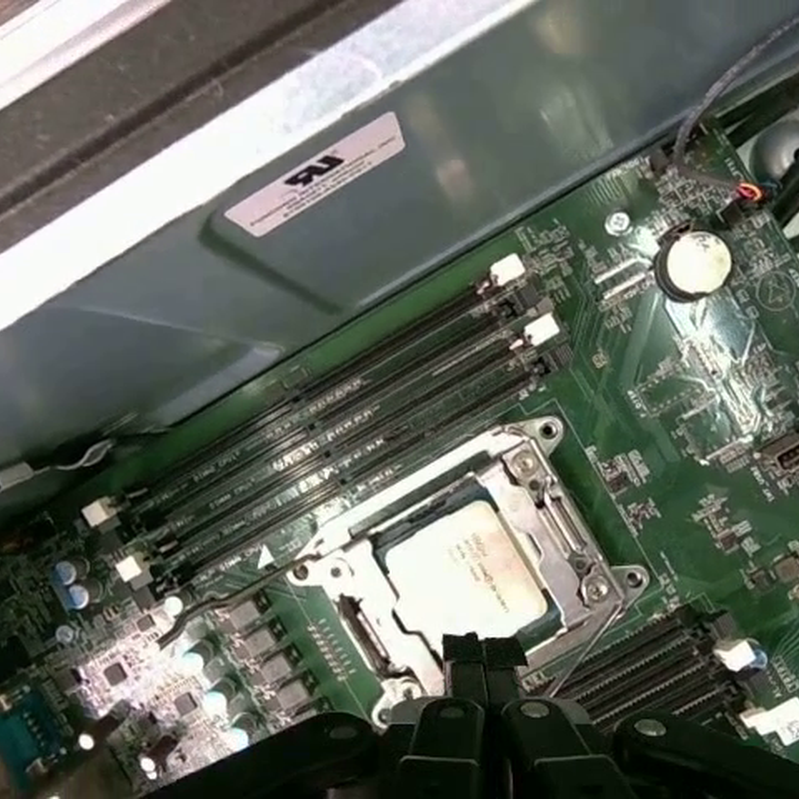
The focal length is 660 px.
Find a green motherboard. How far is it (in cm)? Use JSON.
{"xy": [721, 448], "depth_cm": 21.1}
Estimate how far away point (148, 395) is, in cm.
18.2
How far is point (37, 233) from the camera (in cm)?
6.8
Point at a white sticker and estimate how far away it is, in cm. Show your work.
Pixel: (378, 142)
Edge pixels: (241, 225), (400, 128)
Size in pixels = sqrt((400 - 241)**2 + (225 - 128)**2) = 186 px
Actual size ~ 3.0 cm
Distance = focal length * actual size / size in pixels = 660 * 3.0 / 186 = 10.6 cm
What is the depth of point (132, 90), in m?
0.065
